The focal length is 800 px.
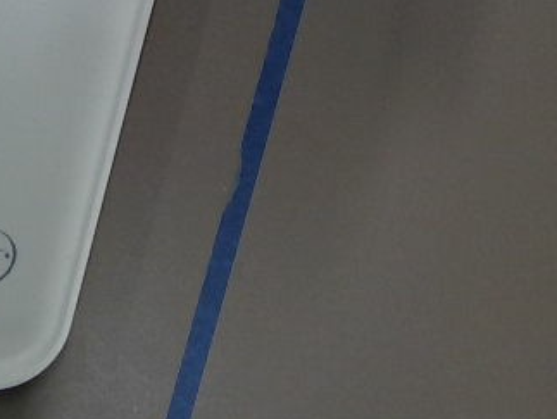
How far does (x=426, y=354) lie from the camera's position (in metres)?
0.357

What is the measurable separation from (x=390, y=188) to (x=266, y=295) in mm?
69

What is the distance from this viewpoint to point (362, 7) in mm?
331

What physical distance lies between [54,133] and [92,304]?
0.242ft

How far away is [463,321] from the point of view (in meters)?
0.356

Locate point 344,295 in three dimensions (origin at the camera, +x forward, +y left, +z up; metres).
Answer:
(0.348, -0.027, -0.036)

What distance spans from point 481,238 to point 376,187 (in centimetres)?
5.0

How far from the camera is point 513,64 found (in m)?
0.343

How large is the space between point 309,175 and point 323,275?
0.043 m

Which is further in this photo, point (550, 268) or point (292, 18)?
point (550, 268)

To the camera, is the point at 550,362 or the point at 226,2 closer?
the point at 226,2

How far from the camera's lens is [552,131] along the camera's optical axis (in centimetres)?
34.9

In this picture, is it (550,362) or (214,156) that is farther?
(550,362)

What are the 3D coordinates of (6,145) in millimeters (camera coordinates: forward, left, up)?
(317, 112, 26)

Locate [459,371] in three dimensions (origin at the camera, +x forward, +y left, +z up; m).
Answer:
(0.360, -0.076, -0.069)

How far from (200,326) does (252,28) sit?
0.127m

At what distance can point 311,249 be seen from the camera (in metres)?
0.343

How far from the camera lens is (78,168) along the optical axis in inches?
12.68

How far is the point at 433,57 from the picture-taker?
13.29 inches

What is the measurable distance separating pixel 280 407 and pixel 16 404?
0.370 feet

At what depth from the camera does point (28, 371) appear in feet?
1.082
